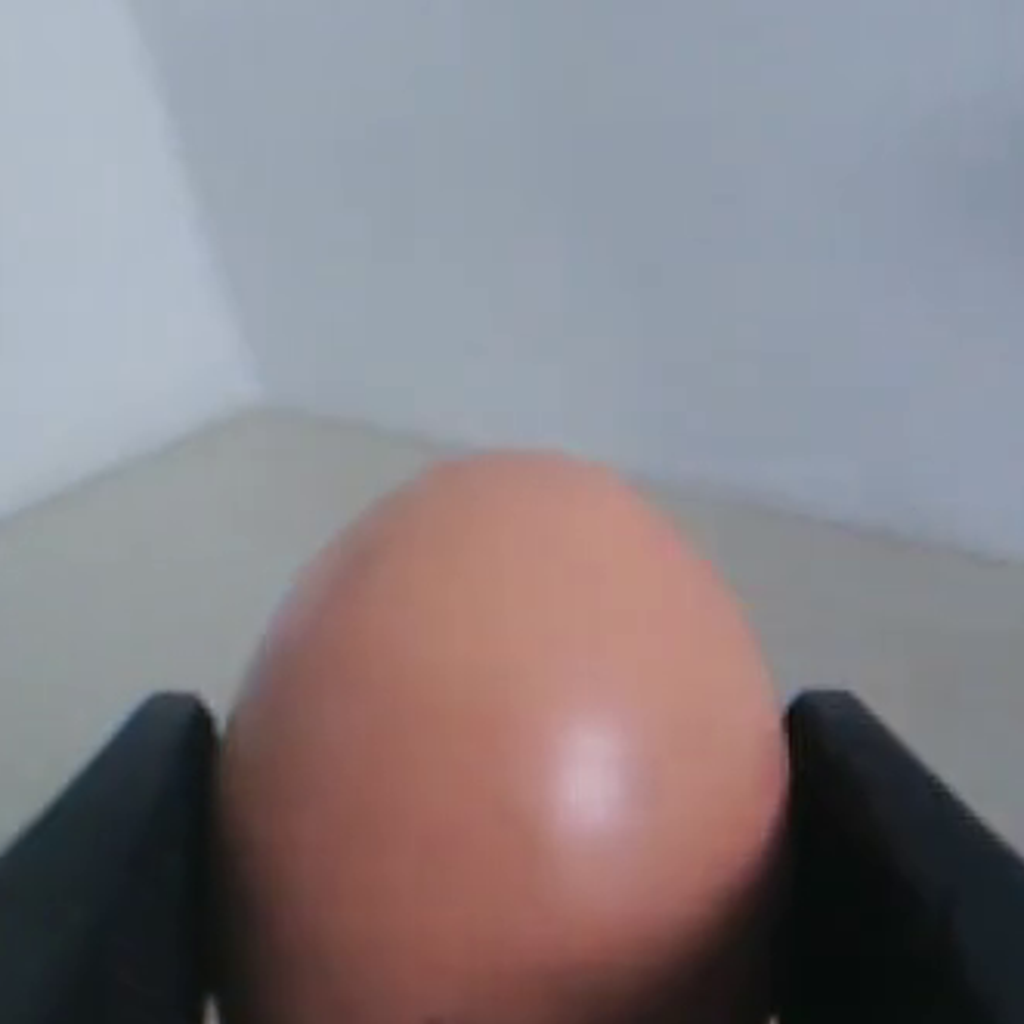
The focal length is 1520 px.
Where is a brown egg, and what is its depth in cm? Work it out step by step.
Position in the image: (502, 768)
Endpoints: (218, 827), (781, 827)
Span in pixels = 781 - 218 = 563 px
Actual span ≈ 3.8 cm
Depth = focal length · actual span / span in pixels = 1520 · 3.8 / 563 = 10.3 cm
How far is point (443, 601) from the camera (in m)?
0.102
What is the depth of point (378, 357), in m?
0.853
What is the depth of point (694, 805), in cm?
9.8
